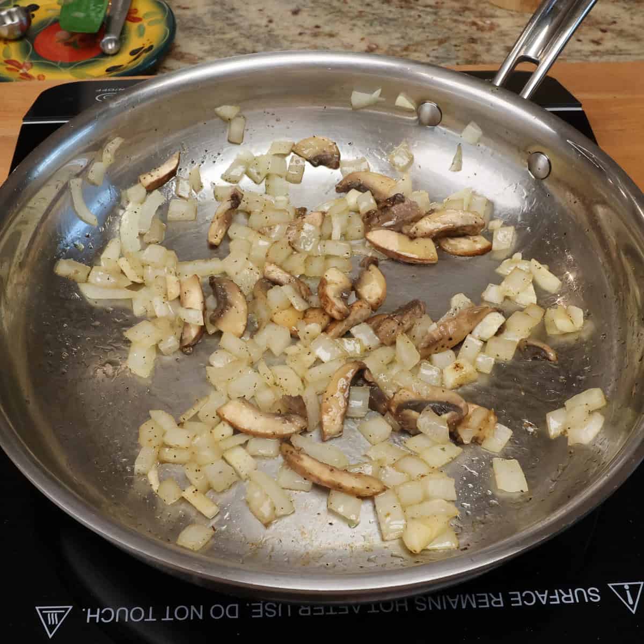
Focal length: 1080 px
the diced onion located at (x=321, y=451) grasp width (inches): 0.3
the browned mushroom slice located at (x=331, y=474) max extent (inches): 1.8
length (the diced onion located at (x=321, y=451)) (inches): 1.1
